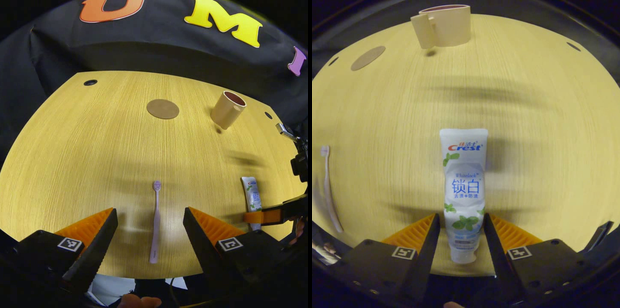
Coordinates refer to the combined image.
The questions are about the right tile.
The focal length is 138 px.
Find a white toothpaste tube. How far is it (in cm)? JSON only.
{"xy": [464, 184], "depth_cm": 11.2}
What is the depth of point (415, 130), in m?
0.143
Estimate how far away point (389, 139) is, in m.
0.144
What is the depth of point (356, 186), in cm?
14.2
